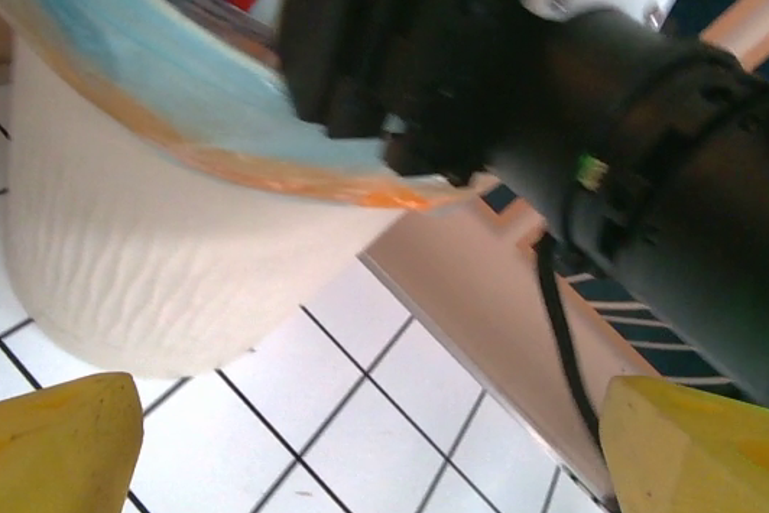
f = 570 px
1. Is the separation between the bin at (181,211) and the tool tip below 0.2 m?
yep
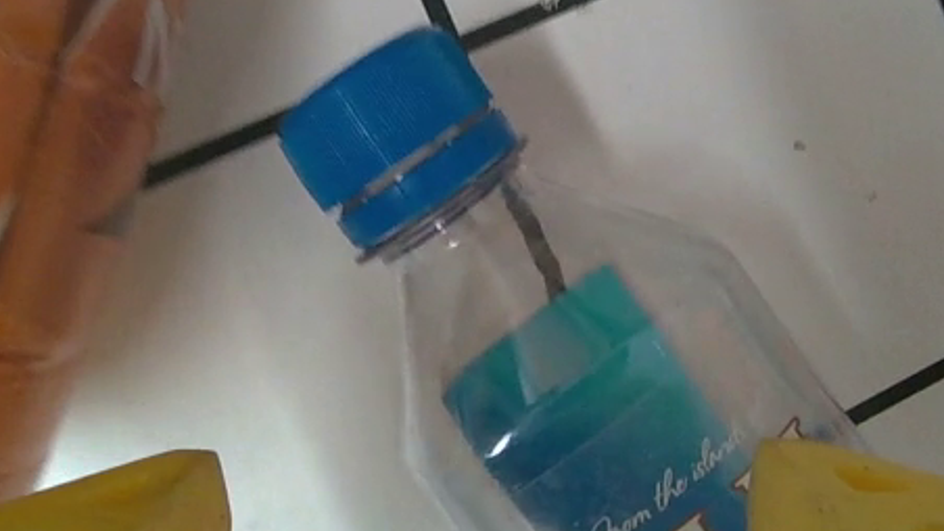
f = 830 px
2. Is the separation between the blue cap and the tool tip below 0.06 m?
yep
